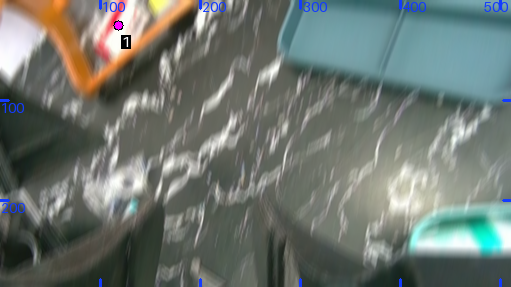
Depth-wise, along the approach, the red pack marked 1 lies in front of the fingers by 34 centimetres.
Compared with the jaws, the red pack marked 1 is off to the left.
